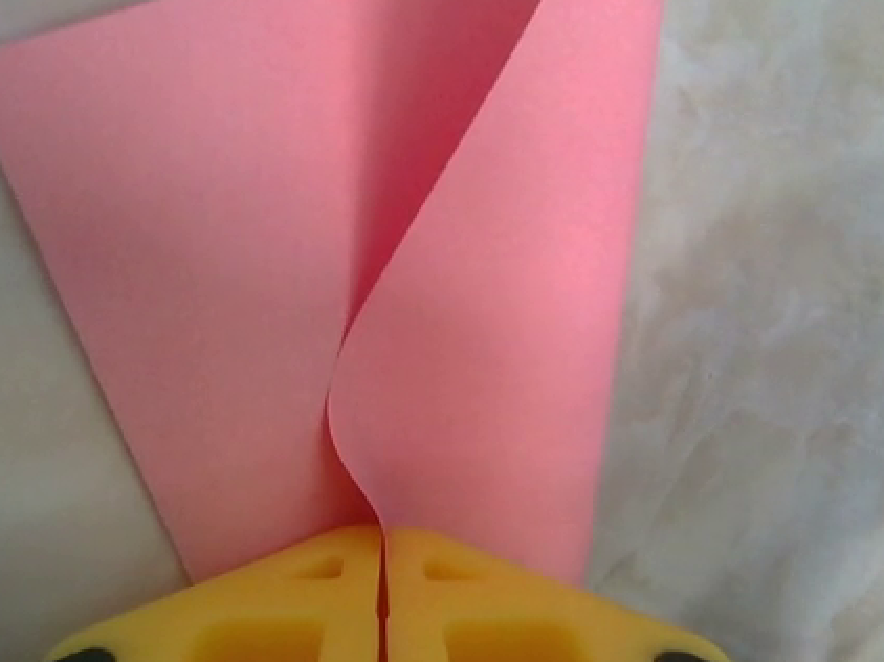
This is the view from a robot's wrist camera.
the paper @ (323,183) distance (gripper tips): 2 inches.
